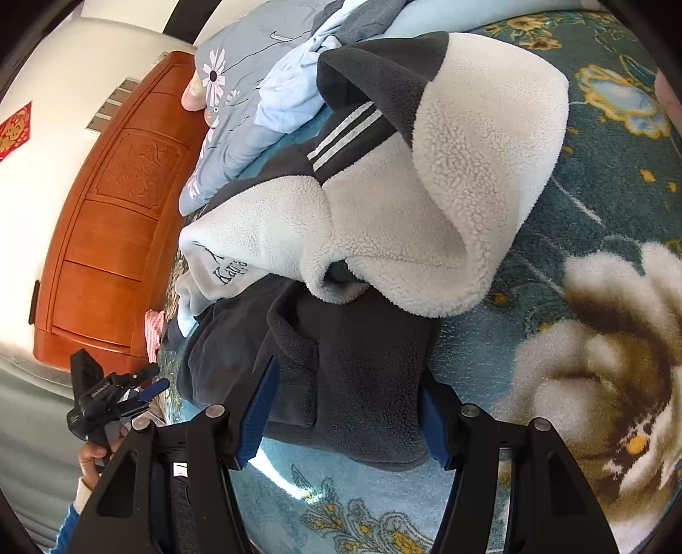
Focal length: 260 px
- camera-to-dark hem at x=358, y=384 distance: 0.118 m
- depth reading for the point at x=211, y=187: 0.562 m
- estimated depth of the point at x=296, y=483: 0.172 m
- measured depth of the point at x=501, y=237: 0.067 m
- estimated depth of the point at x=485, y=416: 0.070 m
